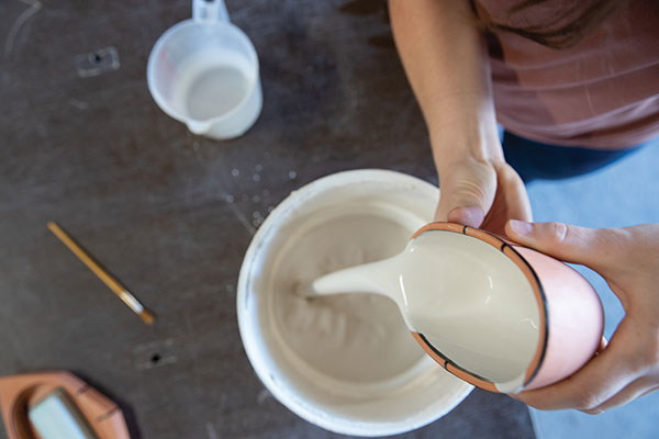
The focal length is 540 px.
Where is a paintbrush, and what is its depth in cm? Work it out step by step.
Pixel: (102, 274)
Edge pixels: (48, 222), (153, 322)
Size in the image = √((153 - 48)² + (322 - 222)²) = 145 px
Physical size ≈ 17.5 cm
Distance = focal length · physical size / size in the image = 540 · 17.5 / 145 = 65.2 cm
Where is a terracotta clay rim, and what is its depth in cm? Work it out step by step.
Pixel: (537, 295)
Edge pixels: (484, 232), (498, 392)
Size in the image = √((498 - 484)² + (392 - 232)²) = 161 px
Physical size ≈ 11.5 cm
Distance = focal length · physical size / size in the image = 540 · 11.5 / 161 = 38.6 cm
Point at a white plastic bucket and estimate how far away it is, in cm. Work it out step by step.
Pixel: (301, 374)
Edge pixels: (321, 179), (356, 434)
Size in the image = √((356 - 321)² + (434 - 179)²) = 257 px
Physical size ≈ 28.8 cm
Distance = focal length · physical size / size in the image = 540 · 28.8 / 257 = 60.5 cm
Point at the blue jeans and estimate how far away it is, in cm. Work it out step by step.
Pixel: (555, 158)
Edge pixels: (503, 154), (645, 144)
Size in the image = √((645 - 503)² + (154 - 144)²) = 142 px
Physical size ≈ 20.4 cm
Distance = focal length · physical size / size in the image = 540 · 20.4 / 142 = 77.6 cm
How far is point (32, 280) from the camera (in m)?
0.672
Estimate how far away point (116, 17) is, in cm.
72.8
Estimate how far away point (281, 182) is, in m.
0.667
